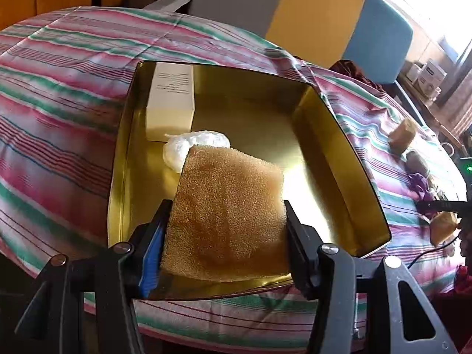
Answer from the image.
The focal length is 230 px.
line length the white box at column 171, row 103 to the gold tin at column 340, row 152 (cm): 23
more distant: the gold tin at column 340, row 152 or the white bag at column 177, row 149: gold tin
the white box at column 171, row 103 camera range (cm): 23
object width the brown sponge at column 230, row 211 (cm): 5
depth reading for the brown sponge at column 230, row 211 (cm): 10
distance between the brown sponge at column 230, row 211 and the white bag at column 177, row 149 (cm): 12
